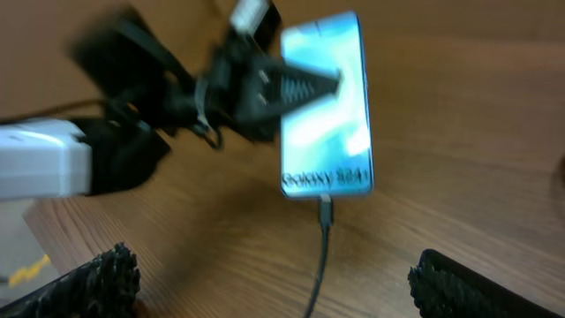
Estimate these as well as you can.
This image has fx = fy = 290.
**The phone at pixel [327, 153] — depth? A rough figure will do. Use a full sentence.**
The camera sees the phone at a depth of 23 centimeters.

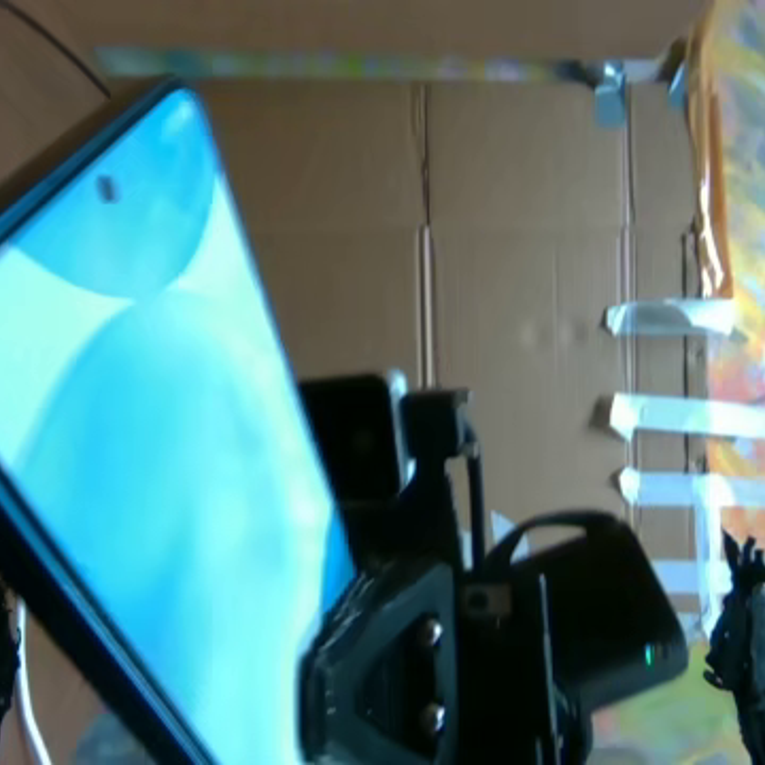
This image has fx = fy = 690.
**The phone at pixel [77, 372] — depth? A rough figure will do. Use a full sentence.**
The camera sees the phone at pixel [77, 372] at a depth of 7 centimeters.

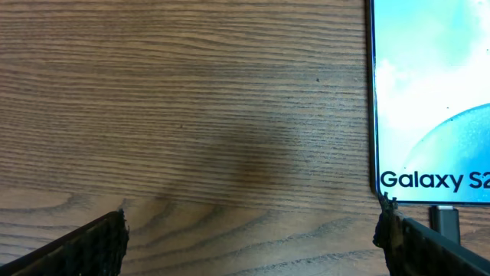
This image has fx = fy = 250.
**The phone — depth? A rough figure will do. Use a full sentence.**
The camera sees the phone at a depth of 14 centimeters.

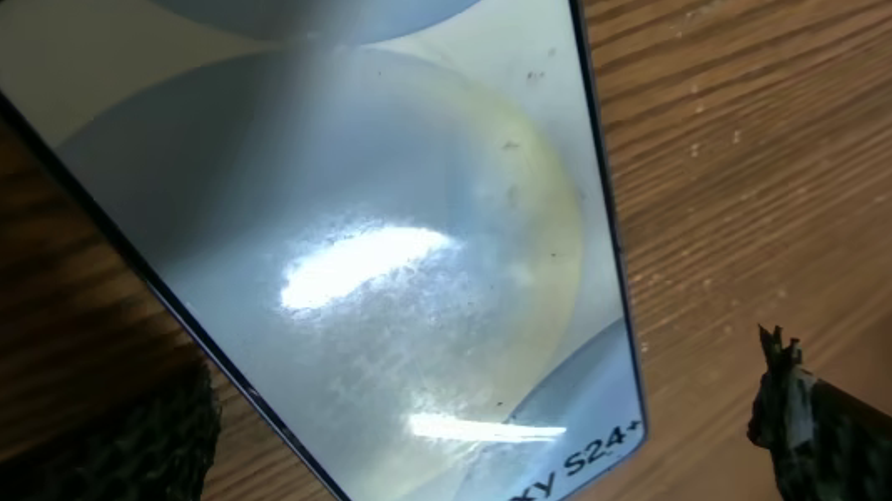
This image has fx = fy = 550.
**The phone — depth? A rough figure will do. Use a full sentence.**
The camera sees the phone at a depth of 7 centimeters.

